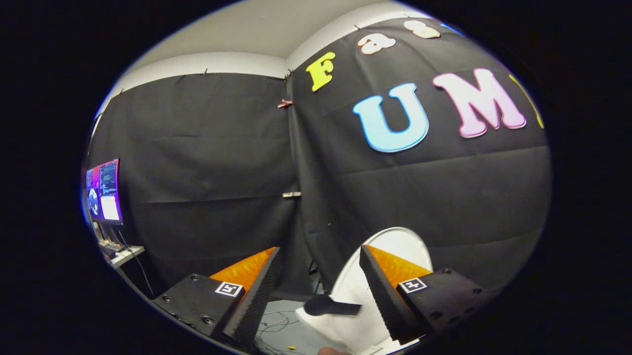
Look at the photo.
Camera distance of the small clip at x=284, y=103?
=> 1.099 meters
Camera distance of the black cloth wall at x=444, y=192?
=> 0.475 meters
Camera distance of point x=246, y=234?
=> 0.804 meters
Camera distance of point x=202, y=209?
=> 0.660 meters
